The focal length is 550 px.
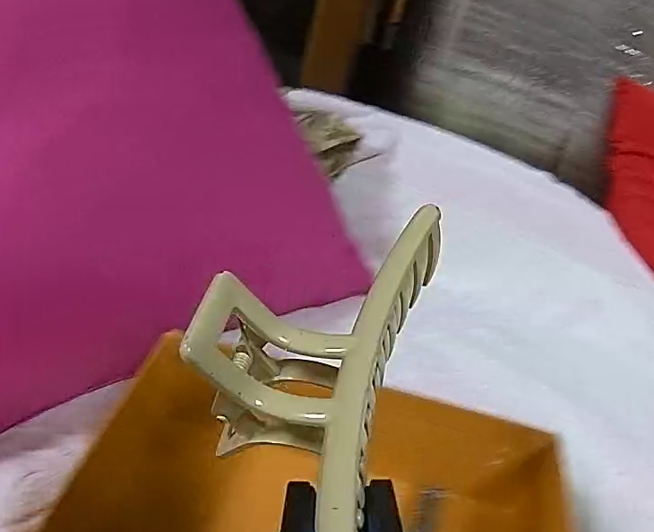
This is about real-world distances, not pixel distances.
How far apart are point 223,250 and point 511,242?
0.340m

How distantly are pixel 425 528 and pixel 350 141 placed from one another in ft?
1.234

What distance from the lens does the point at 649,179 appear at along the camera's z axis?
80.1 cm

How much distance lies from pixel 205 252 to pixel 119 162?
7.5 centimetres

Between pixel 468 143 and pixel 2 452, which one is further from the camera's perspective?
pixel 468 143

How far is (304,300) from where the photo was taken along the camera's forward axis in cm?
40.5

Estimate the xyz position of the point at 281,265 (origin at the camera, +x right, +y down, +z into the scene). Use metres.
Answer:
(-0.031, -0.001, 0.376)

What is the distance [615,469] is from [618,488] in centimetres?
1.6

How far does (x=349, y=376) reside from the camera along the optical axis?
0.394ft

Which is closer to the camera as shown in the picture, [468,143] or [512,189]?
[512,189]

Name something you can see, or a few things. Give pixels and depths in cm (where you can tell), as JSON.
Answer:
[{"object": "orange box", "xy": [547, 530], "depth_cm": 20.9}, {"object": "white bedspread", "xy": [646, 387], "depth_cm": 42.3}, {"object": "cream hair clip", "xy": [323, 387]}]

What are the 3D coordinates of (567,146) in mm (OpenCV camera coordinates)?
(455, -241, 971)

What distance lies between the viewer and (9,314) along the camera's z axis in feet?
0.750

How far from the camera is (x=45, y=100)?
9.90 inches

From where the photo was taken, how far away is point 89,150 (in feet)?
0.866

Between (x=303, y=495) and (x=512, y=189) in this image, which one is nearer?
(x=303, y=495)

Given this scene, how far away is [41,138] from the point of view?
0.807 ft

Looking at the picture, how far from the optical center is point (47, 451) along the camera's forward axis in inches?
9.77
